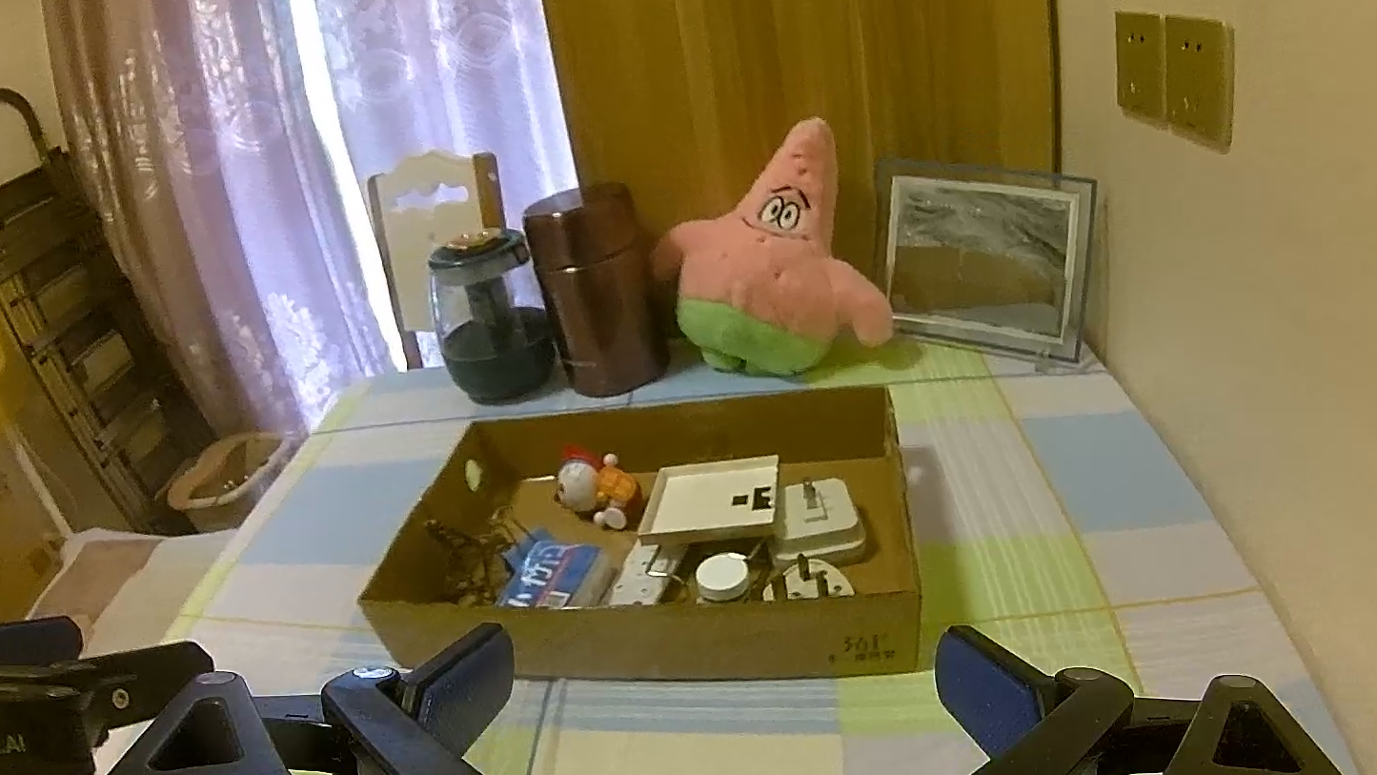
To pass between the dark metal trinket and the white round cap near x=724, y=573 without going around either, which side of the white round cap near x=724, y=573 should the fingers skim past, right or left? Left.
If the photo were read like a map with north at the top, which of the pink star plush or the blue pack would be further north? The pink star plush.
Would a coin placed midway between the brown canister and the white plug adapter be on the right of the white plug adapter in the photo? No.
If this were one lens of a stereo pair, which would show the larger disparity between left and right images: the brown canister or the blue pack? The blue pack.
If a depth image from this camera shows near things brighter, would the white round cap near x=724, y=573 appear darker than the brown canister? No.
